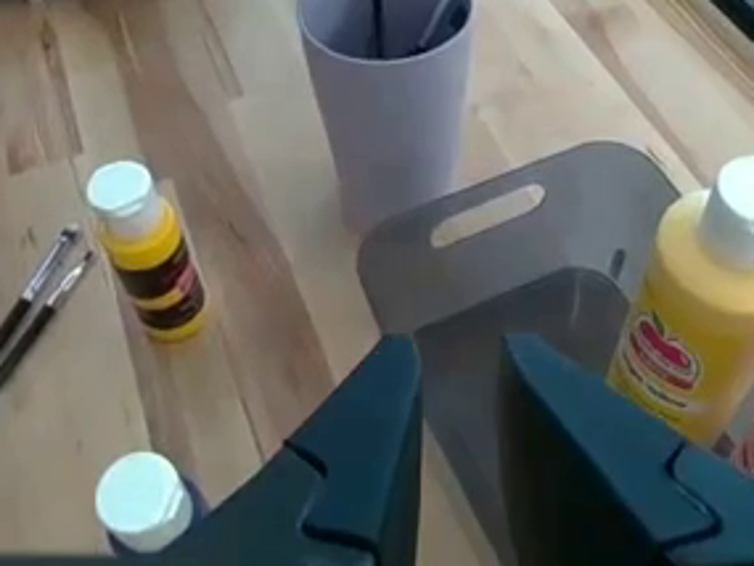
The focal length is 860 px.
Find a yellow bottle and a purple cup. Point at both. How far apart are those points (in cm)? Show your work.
Yellow bottle: pixel (731, 271), depth ≈ 25.4 cm
Purple cup: pixel (390, 99), depth ≈ 35.5 cm
Gap across the image ≈ 12.0 cm
Depth gap = 35.5 - 25.4 = 10.1 cm
Straight-line distance = √(gap across the image² + depth gap²) = √(12.0² + 10.1²) = 15.7 cm
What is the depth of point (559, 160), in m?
0.369
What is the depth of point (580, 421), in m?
0.078
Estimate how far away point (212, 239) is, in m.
0.451
